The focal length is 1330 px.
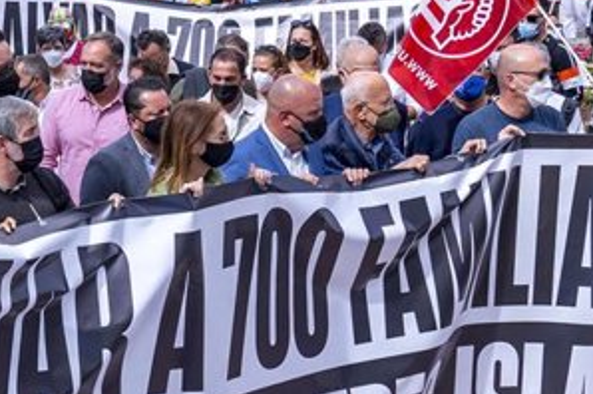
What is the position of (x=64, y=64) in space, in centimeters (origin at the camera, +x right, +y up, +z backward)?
(-149, 85, -852)

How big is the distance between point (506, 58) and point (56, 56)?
3.65 meters

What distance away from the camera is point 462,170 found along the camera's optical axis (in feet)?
16.4

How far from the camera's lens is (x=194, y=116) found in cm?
519

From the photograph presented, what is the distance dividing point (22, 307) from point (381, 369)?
147 centimetres

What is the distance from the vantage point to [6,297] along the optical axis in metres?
4.04

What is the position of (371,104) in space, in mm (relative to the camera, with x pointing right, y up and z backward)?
(326, 404, -5774)

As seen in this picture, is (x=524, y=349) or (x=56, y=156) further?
(x=56, y=156)

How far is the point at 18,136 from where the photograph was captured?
16.0 feet

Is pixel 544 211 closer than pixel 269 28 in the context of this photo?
Yes

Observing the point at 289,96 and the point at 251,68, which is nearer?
the point at 289,96

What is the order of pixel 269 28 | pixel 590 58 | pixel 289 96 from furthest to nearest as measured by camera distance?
1. pixel 590 58
2. pixel 269 28
3. pixel 289 96

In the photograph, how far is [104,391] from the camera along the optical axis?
4.28 metres

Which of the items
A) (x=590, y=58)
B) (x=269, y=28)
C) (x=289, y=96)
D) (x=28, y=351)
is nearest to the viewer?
(x=28, y=351)

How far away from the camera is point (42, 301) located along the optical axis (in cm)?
411

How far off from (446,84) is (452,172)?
1.11 m

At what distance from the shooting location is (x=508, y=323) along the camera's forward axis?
524cm

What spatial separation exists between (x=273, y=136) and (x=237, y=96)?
3.47ft

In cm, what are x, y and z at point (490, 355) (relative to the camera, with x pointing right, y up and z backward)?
(76, -62, -524)

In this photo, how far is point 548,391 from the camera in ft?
17.5

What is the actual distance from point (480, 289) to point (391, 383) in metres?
0.52

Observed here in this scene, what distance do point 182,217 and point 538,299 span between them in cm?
163

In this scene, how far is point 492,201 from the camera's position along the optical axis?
5.06m
